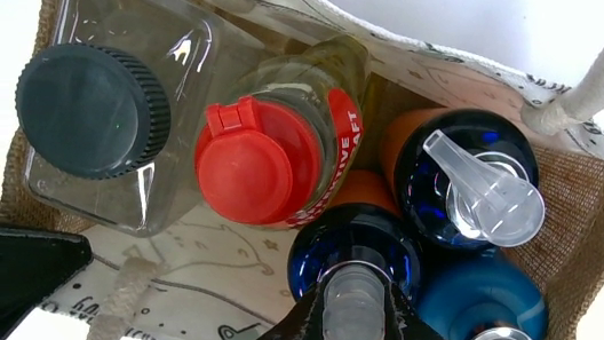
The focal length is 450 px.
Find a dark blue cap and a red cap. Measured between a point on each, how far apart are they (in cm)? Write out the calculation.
Dark blue cap: at (93, 107), depth: about 11.3 cm
Red cap: at (257, 161), depth: about 9.6 cm
Gap across the image: about 4.9 cm
Depth gap = 11.3 - 9.6 = 1.7 cm
Distance = sqrt(gap across the image^2 + depth gap^2) = sqrt(4.9^2 + 1.7^2) = 5.2 cm
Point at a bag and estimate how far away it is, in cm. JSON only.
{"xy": [217, 276], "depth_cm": 20.9}
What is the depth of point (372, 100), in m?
0.284
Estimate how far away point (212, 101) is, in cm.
13.7
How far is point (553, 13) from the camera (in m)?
0.279
